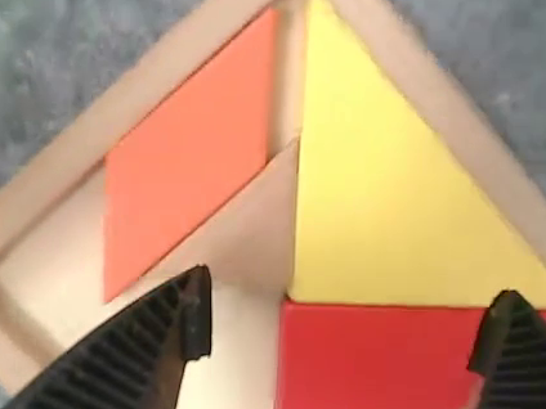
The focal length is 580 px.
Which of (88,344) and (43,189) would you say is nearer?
(88,344)

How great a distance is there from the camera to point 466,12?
5.52 inches

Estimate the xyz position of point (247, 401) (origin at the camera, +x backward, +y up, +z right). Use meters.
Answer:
(-0.146, -0.049, -0.006)

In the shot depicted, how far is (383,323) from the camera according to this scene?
5.50 inches

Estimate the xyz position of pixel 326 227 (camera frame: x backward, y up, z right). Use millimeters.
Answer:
(-137, -5, 12)

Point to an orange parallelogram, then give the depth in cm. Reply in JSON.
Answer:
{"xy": [184, 170], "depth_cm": 13.3}

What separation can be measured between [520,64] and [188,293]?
96mm

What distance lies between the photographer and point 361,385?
0.141 m

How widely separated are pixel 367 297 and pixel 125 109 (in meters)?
0.071

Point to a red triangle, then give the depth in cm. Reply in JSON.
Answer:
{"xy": [371, 401], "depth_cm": 14.2}

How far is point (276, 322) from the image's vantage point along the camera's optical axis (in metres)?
0.144

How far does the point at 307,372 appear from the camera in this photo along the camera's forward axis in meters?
0.140

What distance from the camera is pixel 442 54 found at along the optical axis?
0.462ft

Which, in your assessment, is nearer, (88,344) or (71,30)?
(88,344)

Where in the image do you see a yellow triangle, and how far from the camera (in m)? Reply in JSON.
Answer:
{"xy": [384, 196], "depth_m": 0.137}

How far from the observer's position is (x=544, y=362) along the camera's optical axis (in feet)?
0.326

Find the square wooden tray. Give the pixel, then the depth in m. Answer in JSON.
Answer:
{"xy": [63, 196], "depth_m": 0.134}

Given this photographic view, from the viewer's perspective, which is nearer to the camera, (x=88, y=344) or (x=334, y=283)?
(x=88, y=344)

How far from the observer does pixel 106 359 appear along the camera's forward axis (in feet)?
0.308

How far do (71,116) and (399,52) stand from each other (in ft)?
0.253

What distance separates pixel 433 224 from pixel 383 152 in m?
0.021
